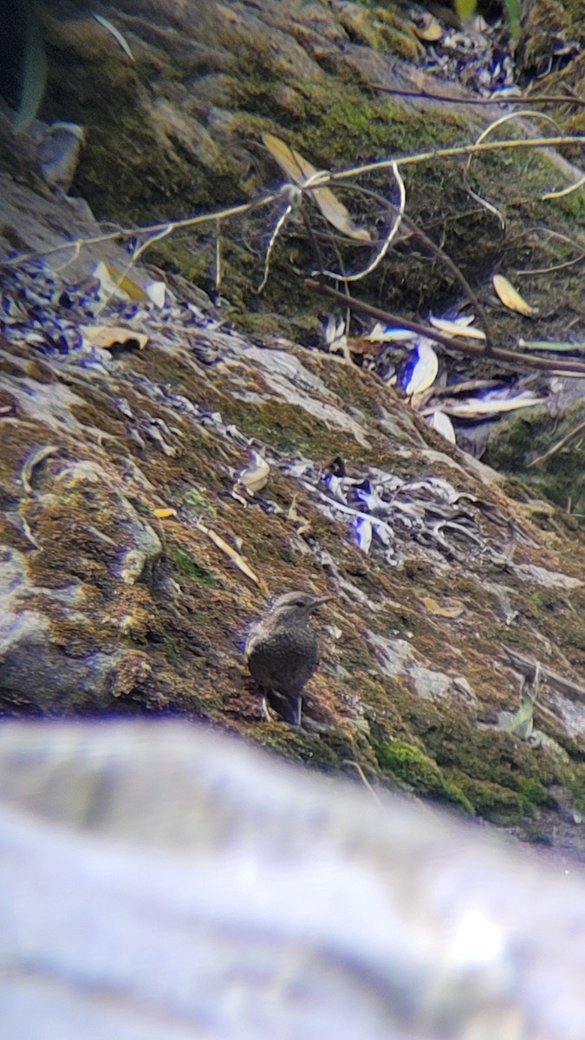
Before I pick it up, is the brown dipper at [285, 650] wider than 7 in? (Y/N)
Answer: N
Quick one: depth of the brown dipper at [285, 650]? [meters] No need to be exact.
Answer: roughly 1.80 m
